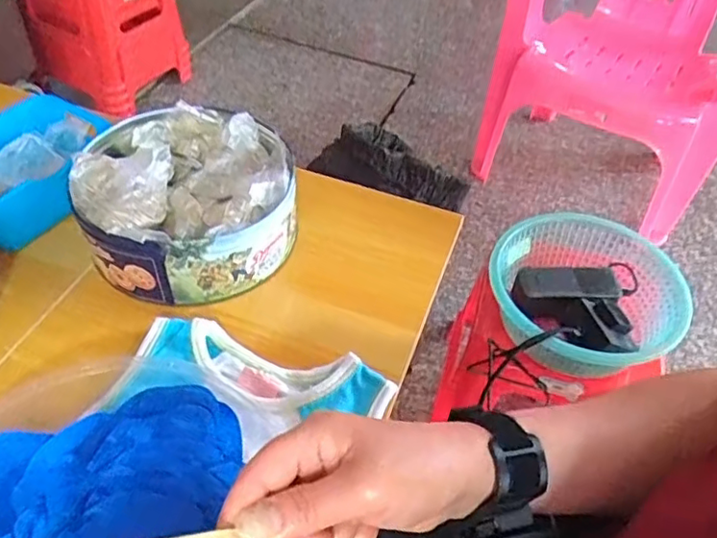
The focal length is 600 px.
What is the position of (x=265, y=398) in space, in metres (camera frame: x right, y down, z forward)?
(-0.069, 0.096, 0.449)

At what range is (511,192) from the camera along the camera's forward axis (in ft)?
4.409

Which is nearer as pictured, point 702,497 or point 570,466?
point 702,497

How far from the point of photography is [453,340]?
41.03 inches

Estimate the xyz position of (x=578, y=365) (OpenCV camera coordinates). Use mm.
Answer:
(255, 112, 699)

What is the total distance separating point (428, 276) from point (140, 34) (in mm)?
1151

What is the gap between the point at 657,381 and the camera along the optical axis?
393 millimetres

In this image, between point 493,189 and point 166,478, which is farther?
point 493,189

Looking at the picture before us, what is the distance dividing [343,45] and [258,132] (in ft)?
3.924

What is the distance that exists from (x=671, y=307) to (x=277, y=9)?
55.02 inches

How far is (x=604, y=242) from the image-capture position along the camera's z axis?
2.642ft

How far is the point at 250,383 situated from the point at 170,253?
4.63 inches

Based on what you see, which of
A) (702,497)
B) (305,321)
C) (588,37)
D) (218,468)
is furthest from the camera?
(588,37)

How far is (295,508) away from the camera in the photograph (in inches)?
11.53

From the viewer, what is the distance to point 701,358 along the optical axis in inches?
42.38

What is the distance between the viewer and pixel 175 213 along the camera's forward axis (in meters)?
0.498

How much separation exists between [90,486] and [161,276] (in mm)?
171

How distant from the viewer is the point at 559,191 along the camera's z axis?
1358mm

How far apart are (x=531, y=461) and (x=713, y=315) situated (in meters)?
0.981

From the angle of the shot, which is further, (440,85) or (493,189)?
(440,85)

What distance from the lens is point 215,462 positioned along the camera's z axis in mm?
399

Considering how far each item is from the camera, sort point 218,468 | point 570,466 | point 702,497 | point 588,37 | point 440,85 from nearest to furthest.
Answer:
point 702,497
point 570,466
point 218,468
point 588,37
point 440,85

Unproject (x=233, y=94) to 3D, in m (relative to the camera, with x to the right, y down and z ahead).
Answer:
(-0.309, -0.430, 1.487)
